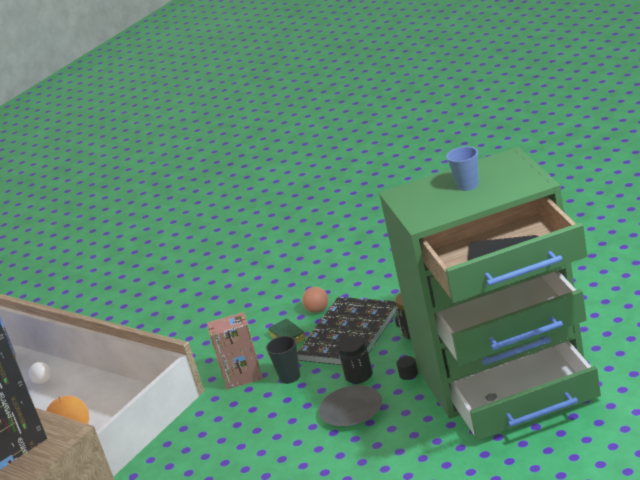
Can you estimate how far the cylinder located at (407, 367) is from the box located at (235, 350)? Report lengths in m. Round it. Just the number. 0.4
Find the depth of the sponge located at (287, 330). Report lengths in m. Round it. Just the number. 3.3
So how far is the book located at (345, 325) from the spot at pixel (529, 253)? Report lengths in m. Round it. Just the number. 0.8
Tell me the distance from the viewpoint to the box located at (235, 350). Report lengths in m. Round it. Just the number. 3.1
